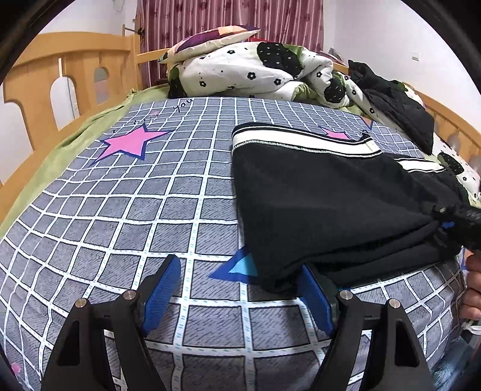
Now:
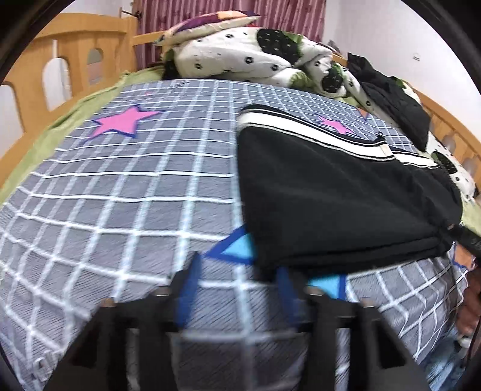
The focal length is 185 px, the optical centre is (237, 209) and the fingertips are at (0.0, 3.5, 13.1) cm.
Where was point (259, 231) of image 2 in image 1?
[258, 247]
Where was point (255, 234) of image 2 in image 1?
[254, 251]
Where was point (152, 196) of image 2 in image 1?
[159, 219]
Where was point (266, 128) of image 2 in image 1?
[268, 144]
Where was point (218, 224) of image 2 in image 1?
[224, 245]
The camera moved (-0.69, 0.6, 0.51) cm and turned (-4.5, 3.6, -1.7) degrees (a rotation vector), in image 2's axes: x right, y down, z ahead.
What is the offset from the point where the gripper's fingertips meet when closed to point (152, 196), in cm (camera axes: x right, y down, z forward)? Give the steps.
In image 1: (159, 219)
Lens distortion: small
Corrected for the turn = (159, 219) rotated by (4.5, -3.6, 1.7) degrees = (145, 202)
Disparity in x = 145 - 152 = -7 px, too small to triangulate
Depth ≈ 16.3 cm
Right of the camera ≈ -8.1 cm
Down from the camera ≈ -1.2 cm
From the fingertips = (right, down, depth) - fingertips = (-8.1, -1.2, 16.3) - (0.0, 3.5, 13.1) = (-8.1, -4.7, 3.2) cm
Between the fingers? no
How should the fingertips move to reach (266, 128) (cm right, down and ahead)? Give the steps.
In image 1: (268, 144)
Lens distortion: small
Corrected for the turn = (268, 144) rotated by (4.5, -3.6, 1.7) degrees = (259, 129)
Disparity in x = 259 - 266 = -7 px, too small to triangulate
Depth ≈ 21.2 cm
Right of the camera ≈ 3.6 cm
Down from the camera ≈ -10.0 cm
From the fingertips = (right, down, depth) - fingertips = (3.6, -10.0, 21.2) - (0.0, 3.5, 13.1) = (3.6, -13.5, 8.1) cm
Between the fingers? no
